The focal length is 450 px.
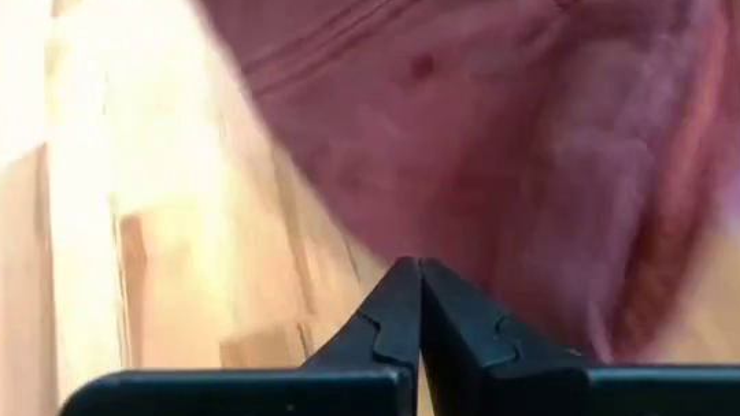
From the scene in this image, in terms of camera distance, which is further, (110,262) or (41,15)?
(41,15)

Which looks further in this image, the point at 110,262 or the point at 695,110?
the point at 110,262

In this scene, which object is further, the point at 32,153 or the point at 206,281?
the point at 32,153

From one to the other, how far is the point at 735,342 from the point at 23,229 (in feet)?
0.990

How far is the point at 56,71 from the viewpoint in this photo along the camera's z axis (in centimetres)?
24.5

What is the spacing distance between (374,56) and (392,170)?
1.74 inches

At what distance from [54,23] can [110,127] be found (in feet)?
0.295

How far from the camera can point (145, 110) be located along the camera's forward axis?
0.698 feet

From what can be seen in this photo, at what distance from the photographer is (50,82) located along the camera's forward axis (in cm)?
24.6

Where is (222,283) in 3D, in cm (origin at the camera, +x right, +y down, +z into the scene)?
(-5.9, 3.0, 18.0)

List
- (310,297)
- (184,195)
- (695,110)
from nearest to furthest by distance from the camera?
1. (695,110)
2. (310,297)
3. (184,195)

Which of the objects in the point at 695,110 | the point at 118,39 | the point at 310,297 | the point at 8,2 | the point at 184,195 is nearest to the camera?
the point at 695,110

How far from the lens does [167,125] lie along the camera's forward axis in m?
0.206

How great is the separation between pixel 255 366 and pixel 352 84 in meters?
0.111

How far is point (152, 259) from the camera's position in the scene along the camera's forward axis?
19.6 centimetres

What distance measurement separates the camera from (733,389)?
3.4cm

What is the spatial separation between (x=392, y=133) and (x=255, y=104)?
0.069 meters

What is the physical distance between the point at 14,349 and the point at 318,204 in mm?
179

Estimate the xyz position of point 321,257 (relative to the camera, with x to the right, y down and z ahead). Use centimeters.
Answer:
(-1.8, 1.8, 16.5)

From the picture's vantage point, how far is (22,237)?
0.233 metres

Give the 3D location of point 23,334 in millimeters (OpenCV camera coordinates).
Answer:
(-170, 62, 220)

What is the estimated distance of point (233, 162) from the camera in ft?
0.616

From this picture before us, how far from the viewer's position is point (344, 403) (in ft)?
0.114
